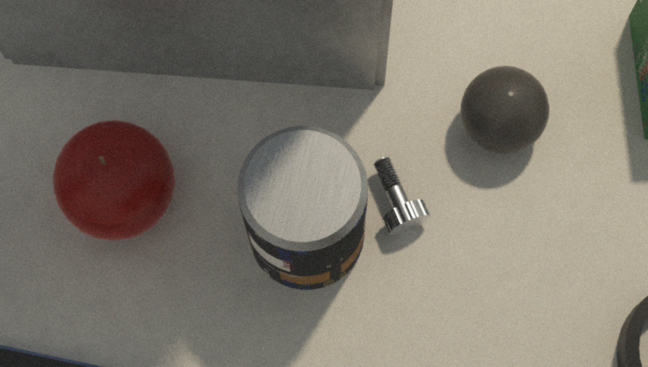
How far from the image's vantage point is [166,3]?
711 millimetres

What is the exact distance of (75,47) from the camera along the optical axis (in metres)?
0.786

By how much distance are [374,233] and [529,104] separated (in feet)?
0.426

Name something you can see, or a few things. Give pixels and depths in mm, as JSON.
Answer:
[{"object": "can", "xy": [304, 206], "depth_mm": 676}]

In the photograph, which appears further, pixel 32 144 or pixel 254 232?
pixel 32 144

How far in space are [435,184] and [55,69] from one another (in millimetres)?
269

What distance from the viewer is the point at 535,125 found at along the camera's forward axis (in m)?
0.758

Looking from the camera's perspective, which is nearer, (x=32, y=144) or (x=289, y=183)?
(x=289, y=183)

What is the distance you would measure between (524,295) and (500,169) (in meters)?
0.085

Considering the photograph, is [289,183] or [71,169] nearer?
[289,183]

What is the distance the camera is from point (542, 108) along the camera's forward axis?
76.0 centimetres

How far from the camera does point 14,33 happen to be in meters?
0.771

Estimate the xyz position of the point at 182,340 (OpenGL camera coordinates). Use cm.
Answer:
(-9.0, -9.9, -76.5)

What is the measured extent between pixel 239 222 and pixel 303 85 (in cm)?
10.4

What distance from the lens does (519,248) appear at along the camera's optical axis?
0.780 m

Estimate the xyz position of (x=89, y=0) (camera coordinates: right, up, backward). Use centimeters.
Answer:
(-13.9, 10.8, -71.5)

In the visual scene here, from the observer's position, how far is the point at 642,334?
763 millimetres

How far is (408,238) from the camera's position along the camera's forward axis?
0.783 m
